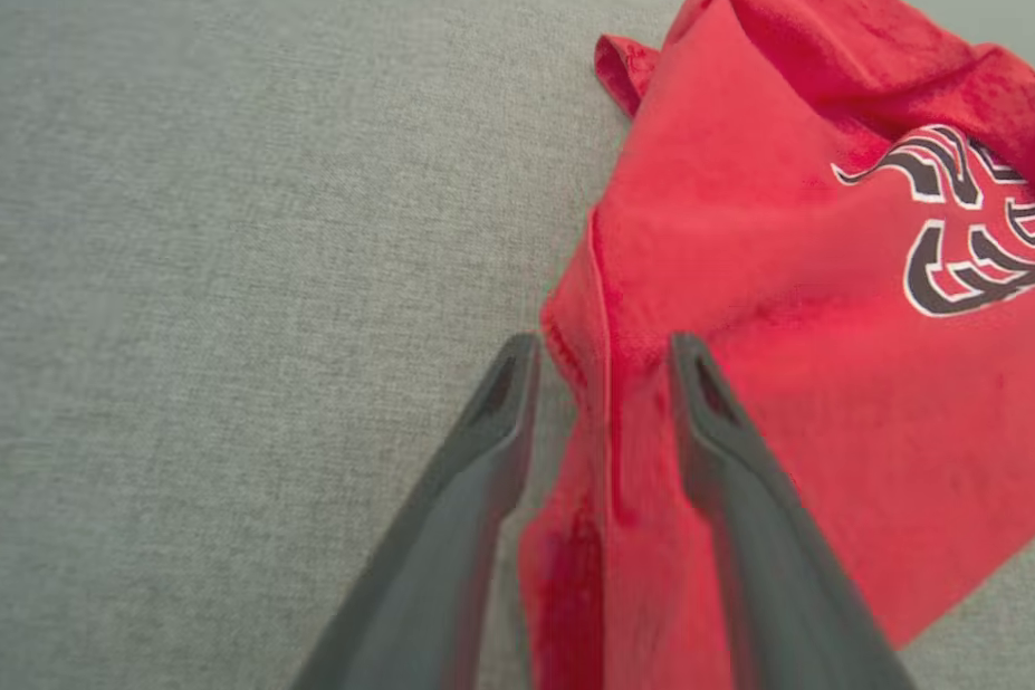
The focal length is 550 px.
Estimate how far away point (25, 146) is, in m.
0.15
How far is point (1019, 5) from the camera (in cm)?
64.3
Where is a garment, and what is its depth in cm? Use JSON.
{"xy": [961, 336], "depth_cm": 16.9}
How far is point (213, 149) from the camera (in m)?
0.16
